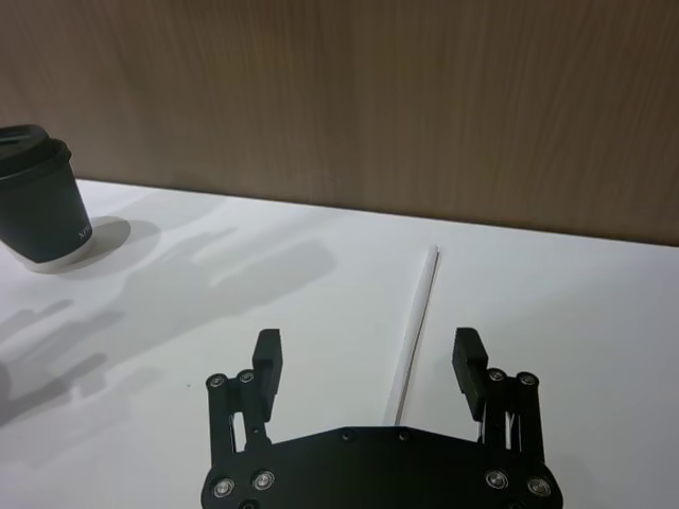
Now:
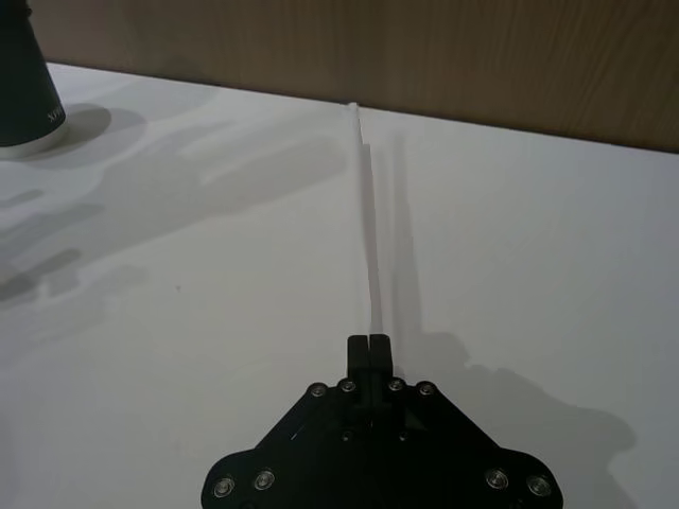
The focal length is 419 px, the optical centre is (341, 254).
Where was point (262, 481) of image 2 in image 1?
on the gripper
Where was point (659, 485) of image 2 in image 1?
out of view
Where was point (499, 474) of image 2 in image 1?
on the gripper
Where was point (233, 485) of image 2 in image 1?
on the gripper
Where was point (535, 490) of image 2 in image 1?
on the gripper
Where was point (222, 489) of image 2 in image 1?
on the gripper
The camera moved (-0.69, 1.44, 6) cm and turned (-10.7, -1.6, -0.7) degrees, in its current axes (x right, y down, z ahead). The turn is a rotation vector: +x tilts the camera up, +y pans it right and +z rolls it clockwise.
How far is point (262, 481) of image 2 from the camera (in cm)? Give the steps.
In image 1: it moves with the camera, so can't triangulate
Depth ≈ 10.4 cm
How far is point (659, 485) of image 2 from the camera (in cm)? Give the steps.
In image 1: out of view, so can't triangulate
Depth ≈ 14.5 cm
